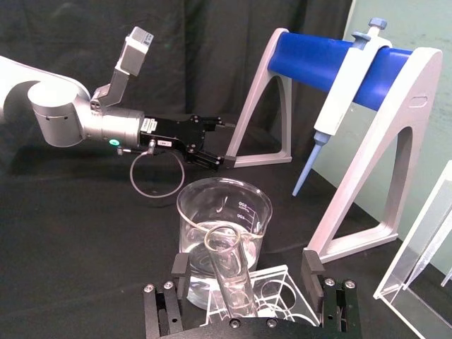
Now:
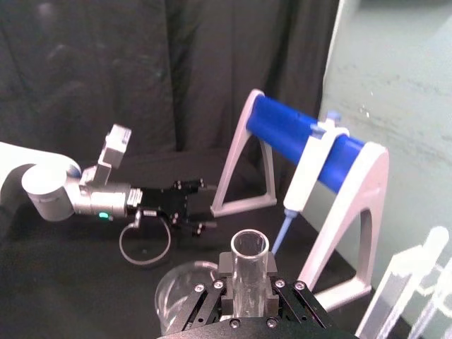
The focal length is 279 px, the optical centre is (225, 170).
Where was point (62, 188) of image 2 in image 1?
[71, 105]
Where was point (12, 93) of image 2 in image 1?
[16, 33]
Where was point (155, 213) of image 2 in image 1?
[170, 144]
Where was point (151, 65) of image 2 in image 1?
[165, 15]
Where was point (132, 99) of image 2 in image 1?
hidden
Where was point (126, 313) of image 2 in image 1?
[135, 243]
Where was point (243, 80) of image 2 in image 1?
[258, 42]
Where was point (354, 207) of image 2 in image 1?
[396, 124]
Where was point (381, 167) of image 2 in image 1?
[432, 74]
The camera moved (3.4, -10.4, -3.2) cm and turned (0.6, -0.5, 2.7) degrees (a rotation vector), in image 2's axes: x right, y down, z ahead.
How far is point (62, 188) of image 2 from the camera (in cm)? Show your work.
Match in image 1: (71, 105)
Lens distortion: small
Corrected for the turn = (71, 105) rotated by (-0.6, 0.5, -2.7) degrees = (72, 116)
Parallax in y = 116 - 188 = -72 px
Pixels from centre = 116 - 170 = -54 px
Depth = (focal length × move down - pixels from centre × move ahead) / parallax = (279 × (-10.4) - (-54) × (-3.2)) / (-72) = (-2901.6 - 172.8) / (-72) = -3074.4 / (-72) = 42.7 cm
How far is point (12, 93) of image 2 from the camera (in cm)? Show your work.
Match in image 1: (16, 33)
Lens distortion: small
Corrected for the turn = (16, 33) rotated by (-0.6, 0.5, -2.7) degrees = (15, 47)
Parallax in y = 47 - 93 = -46 px
Pixels from centre = 47 - 170 = -123 px
Depth = (focal length × move down - pixels from centre × move ahead) / parallax = (279 × (-10.4) - (-123) × (-3.2)) / (-46) = (-2901.6 - 393.6) / (-46) = -3295.2 / (-46) = 71.6 cm
